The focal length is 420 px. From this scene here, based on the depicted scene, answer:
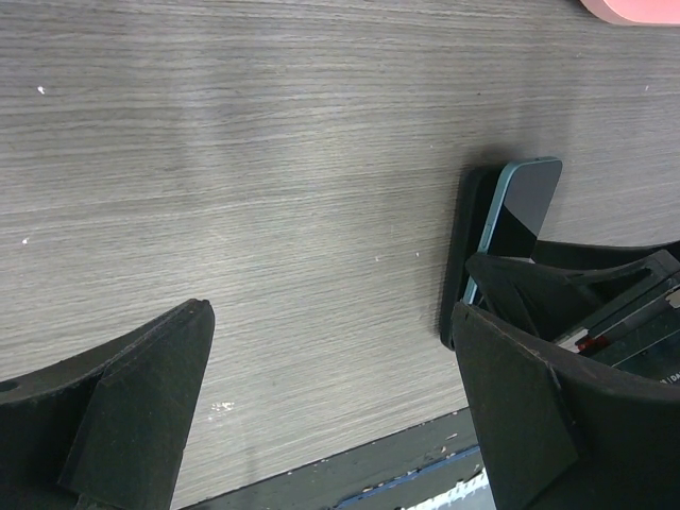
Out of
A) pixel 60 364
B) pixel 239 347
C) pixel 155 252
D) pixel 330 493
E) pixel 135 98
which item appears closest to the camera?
pixel 60 364

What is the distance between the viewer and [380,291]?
30.7cm

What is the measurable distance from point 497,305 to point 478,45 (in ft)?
0.555

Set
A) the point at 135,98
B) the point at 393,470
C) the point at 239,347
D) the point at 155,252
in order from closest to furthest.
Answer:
the point at 135,98
the point at 155,252
the point at 239,347
the point at 393,470

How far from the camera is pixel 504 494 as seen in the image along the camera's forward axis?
0.346 ft

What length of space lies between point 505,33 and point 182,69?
0.206 metres

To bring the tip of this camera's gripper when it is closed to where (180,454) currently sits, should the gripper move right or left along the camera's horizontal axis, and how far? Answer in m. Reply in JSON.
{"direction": "left", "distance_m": 0.043}

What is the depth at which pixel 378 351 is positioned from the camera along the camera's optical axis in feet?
1.075

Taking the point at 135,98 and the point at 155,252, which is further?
the point at 155,252

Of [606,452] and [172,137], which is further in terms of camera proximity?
[172,137]

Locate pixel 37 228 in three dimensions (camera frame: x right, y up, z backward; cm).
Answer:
(-15.0, 1.4, -20.3)

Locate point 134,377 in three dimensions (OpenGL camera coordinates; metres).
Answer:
(-0.045, -0.026, -0.091)

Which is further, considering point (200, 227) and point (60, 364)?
point (200, 227)

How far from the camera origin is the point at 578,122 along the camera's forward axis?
0.328 metres

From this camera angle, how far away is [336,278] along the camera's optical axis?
287mm

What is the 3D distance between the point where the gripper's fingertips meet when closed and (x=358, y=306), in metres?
0.156

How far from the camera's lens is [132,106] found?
0.201 metres

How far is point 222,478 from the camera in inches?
12.18

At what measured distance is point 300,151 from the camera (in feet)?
0.801

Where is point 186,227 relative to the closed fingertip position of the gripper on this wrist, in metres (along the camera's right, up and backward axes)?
(-0.083, 0.035, -0.084)

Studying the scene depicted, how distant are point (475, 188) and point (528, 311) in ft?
0.312

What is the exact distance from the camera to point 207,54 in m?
0.207

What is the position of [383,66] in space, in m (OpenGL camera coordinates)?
(0.025, 0.113, -0.246)

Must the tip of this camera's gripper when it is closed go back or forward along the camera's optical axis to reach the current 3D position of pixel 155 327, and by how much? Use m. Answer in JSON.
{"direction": "back", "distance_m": 0.039}

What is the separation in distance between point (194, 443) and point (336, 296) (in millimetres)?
141

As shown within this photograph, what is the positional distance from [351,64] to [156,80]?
10.5 cm

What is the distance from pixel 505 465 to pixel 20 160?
23.0 centimetres
